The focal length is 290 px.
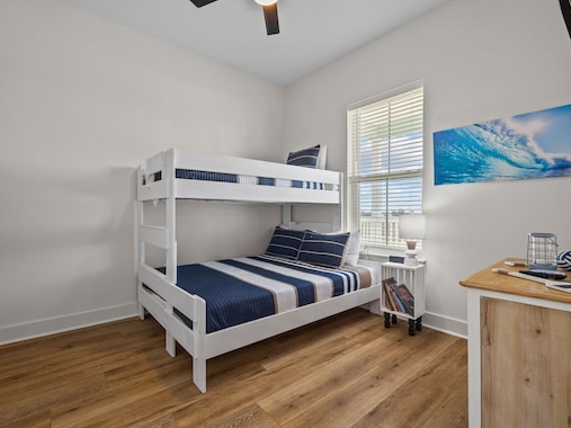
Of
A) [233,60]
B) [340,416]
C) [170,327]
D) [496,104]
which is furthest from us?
[233,60]

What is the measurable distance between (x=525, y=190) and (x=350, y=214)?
4.89 feet

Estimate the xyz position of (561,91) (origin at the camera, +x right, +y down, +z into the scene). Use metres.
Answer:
(1.78, -0.80, 1.98)

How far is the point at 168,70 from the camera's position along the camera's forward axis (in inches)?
116

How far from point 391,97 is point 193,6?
6.50ft

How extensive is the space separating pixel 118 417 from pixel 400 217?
7.59 ft

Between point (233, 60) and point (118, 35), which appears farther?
point (233, 60)

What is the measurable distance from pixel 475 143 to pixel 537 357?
1770 mm

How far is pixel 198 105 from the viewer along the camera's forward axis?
125 inches

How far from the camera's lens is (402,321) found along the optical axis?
2.74m

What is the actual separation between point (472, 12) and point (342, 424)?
2.99 meters

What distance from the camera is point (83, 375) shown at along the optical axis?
1.73 metres

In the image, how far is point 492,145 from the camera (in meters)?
2.25

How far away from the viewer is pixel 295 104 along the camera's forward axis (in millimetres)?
3873

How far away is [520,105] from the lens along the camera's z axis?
2.14 meters

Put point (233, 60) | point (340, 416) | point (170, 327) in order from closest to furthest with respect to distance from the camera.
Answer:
point (340, 416), point (170, 327), point (233, 60)

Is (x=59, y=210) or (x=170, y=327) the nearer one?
(x=170, y=327)

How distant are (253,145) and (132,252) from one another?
1.93 meters

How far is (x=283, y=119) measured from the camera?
159 inches

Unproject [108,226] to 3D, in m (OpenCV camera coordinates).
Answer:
(-1.63, 0.12, 2.57)

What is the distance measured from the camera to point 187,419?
140cm

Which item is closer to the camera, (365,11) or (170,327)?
(170,327)

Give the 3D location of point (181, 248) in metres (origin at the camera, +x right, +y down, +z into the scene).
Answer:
(-1.11, 0.36, 3.03)
